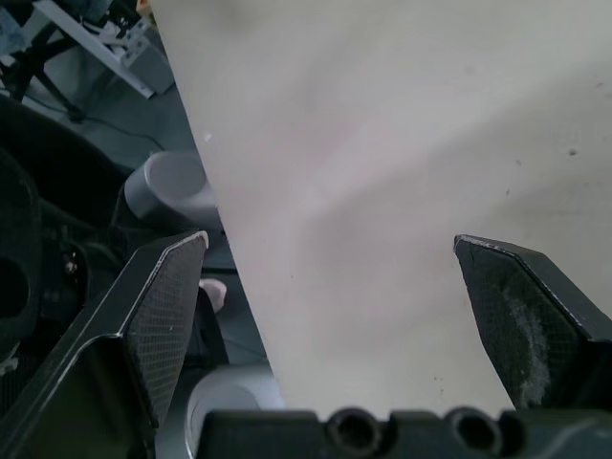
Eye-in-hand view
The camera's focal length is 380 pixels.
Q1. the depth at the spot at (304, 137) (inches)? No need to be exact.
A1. 7 inches.

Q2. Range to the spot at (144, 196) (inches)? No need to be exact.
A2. 16 inches.

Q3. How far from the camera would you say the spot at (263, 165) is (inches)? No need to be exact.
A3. 7 inches.

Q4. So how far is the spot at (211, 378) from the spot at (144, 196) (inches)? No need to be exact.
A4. 8 inches.

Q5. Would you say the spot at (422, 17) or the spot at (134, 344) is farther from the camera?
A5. The spot at (422, 17).

